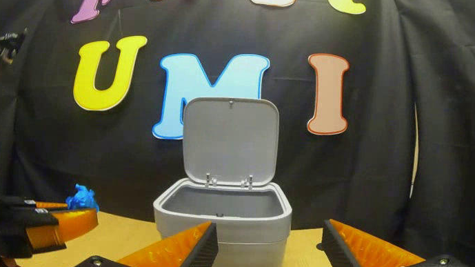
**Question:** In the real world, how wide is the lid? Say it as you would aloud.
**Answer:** Nineteen centimetres.

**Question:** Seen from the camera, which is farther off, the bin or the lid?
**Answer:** The lid.

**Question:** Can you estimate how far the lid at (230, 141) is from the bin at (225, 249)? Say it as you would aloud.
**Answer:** Twenty-four centimetres.

